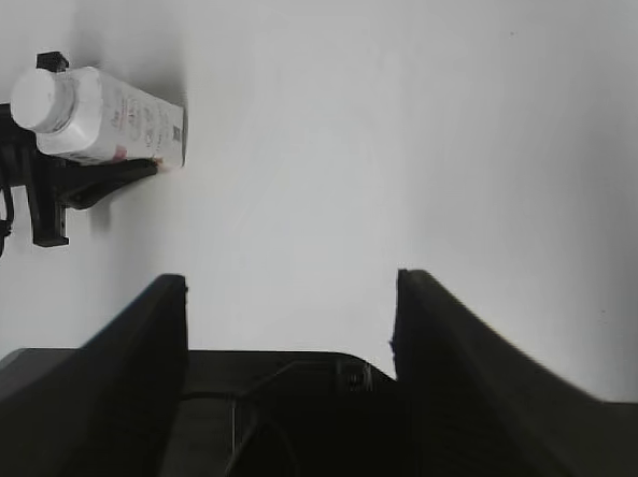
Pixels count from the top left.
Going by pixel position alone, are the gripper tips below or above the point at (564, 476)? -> above
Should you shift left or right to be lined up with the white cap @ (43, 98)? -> left
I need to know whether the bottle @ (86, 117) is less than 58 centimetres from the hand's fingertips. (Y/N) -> Y
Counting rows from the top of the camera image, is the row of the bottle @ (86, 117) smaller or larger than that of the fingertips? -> smaller
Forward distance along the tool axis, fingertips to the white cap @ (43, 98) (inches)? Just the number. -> 9.1
